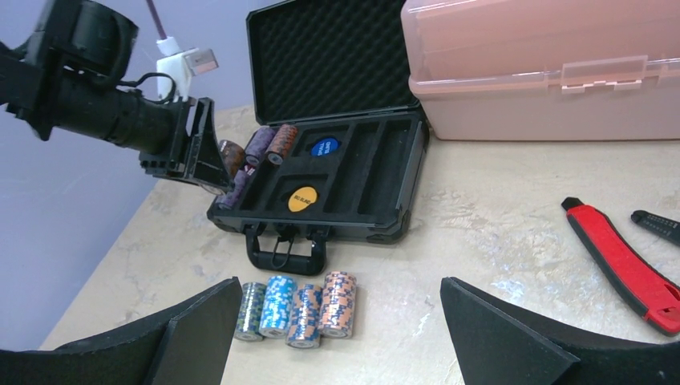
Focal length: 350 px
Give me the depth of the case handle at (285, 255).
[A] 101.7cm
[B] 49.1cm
[B] 49.1cm
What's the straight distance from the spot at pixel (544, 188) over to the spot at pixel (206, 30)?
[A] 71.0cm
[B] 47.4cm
[A] 71.0cm
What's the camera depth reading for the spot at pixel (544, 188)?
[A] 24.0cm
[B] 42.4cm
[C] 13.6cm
[B] 42.4cm
